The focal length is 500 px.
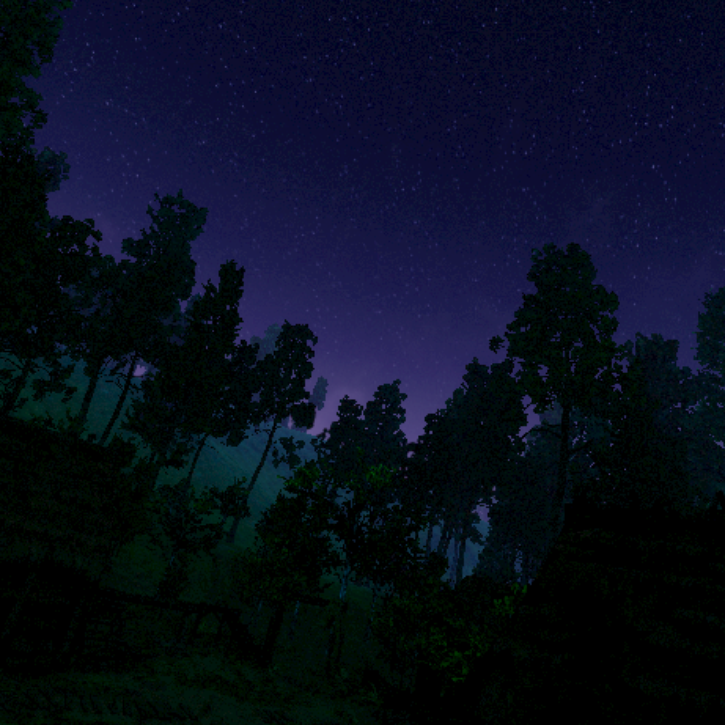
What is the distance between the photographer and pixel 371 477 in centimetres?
4036

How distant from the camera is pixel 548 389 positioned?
6281 centimetres

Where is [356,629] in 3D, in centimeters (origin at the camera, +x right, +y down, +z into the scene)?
(-55, 2593, 5073)

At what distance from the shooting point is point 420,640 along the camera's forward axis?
82.4 feet

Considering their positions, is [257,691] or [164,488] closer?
[257,691]

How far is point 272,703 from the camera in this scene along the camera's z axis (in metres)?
19.6

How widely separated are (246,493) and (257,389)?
558 inches

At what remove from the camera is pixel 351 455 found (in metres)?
74.5

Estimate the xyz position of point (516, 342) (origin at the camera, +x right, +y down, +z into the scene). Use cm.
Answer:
(2161, -299, 7020)

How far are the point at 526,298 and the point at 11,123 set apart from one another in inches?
2523

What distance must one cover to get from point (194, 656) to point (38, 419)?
3732 centimetres

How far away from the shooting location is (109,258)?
61890 mm

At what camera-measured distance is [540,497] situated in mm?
72200

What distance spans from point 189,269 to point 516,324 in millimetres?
47178

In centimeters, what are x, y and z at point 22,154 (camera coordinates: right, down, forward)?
(-2979, -1830, 4320)

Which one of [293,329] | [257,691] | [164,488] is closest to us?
[257,691]

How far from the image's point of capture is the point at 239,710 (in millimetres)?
17925

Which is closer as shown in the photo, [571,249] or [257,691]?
[257,691]

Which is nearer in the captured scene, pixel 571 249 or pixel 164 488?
pixel 164 488

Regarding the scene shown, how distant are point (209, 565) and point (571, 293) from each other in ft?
181

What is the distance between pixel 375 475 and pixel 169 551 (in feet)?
76.4

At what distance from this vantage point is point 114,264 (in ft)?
204

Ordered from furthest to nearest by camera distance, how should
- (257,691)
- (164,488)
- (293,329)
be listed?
(293,329)
(164,488)
(257,691)
